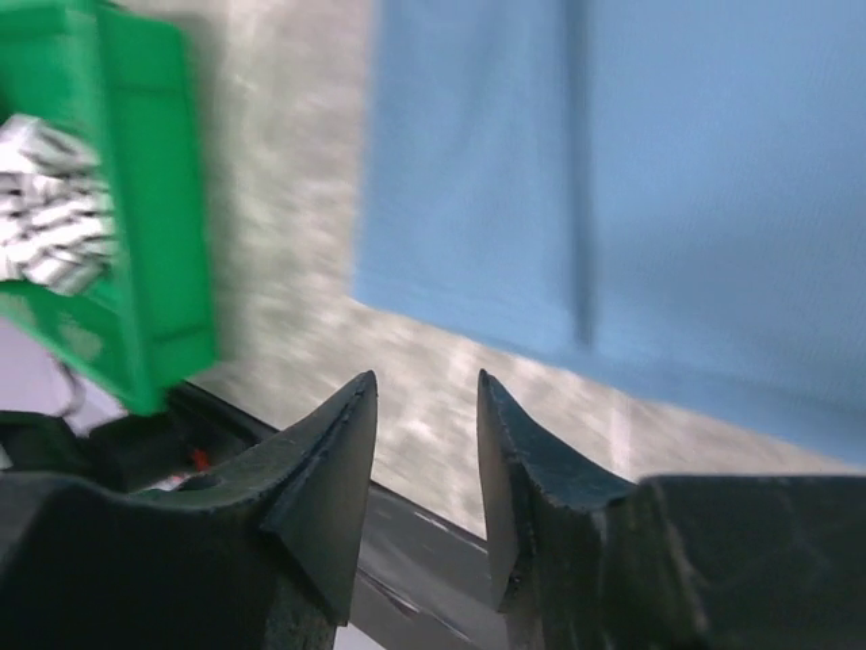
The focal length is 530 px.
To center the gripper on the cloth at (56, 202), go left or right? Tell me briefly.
The cloth at (56, 202) is positioned to the gripper's left.

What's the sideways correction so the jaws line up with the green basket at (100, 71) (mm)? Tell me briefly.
Laterally, the green basket at (100, 71) lies away from the gripper tips by 170 millimetres left.

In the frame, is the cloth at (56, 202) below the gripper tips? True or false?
False.

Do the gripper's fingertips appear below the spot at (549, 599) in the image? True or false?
False.

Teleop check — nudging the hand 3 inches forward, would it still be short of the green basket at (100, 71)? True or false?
true

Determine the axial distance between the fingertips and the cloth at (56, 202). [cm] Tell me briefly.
The gripper's remaining advance to be level with the cloth at (56, 202) is 23.0 centimetres.

